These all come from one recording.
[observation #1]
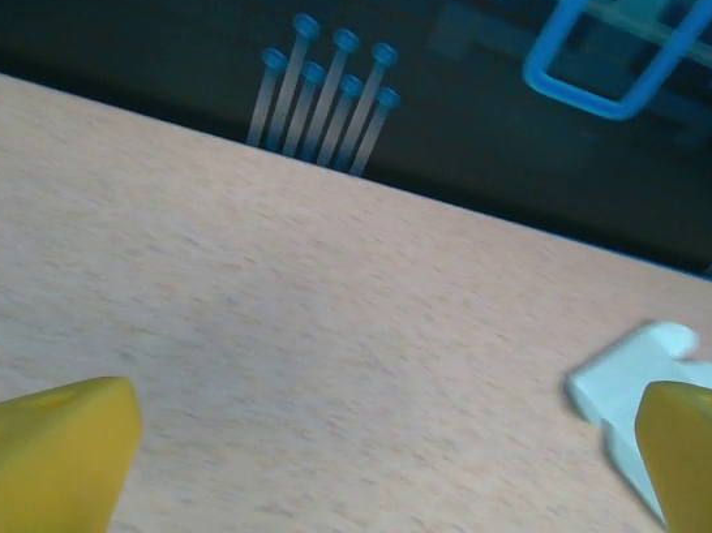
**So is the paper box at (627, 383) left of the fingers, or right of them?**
Right

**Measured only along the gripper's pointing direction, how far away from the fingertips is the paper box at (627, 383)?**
Approximately 10.6 inches

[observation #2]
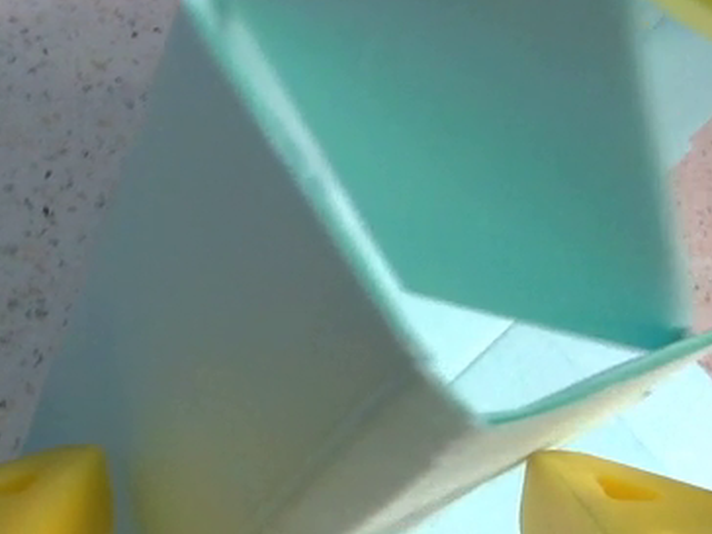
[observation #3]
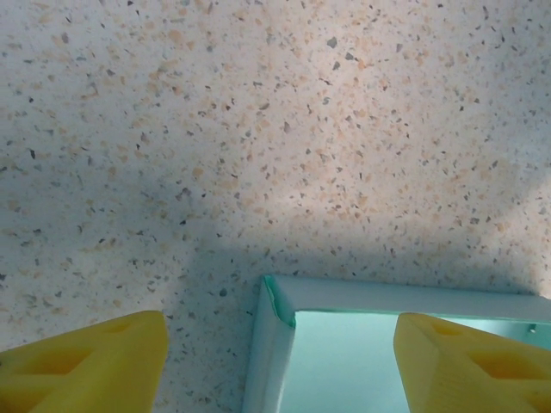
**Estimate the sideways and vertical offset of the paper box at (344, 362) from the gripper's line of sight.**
Right: 1.2 inches; down: 2.3 inches

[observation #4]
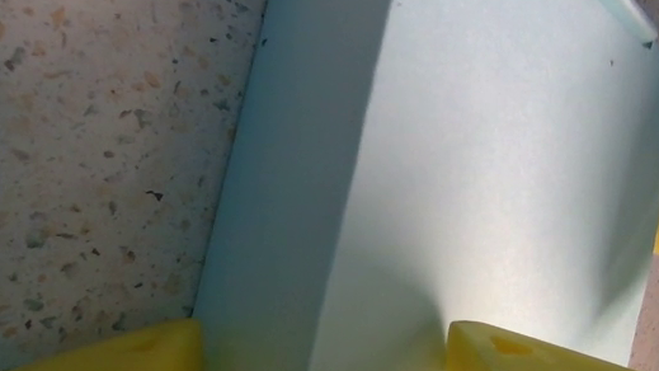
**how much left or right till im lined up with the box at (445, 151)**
Right: 0.8 inches

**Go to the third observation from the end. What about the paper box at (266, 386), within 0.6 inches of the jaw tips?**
No

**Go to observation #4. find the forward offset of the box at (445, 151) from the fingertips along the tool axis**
Approximately 0.4 inches

